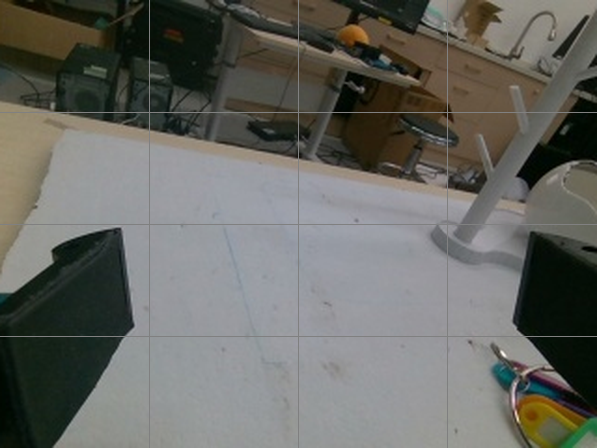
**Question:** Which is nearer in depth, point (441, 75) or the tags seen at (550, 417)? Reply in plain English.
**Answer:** The tags seen at (550, 417) is nearer the lens.

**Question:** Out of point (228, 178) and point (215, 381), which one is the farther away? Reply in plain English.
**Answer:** Point (228, 178) is further.

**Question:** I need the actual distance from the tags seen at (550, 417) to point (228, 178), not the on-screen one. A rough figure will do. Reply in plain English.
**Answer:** Roughly 31 cm in a straight line.

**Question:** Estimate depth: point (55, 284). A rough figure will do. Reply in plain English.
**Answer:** Maybe 6 cm.

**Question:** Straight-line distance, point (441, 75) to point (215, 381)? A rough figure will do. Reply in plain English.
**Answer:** Close to 284 cm.

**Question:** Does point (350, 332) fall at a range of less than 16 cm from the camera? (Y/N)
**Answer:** N.

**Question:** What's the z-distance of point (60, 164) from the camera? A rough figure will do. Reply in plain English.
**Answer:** Depth: 31 cm.

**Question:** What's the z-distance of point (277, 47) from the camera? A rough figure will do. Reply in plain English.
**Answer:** Maybe 140 cm.

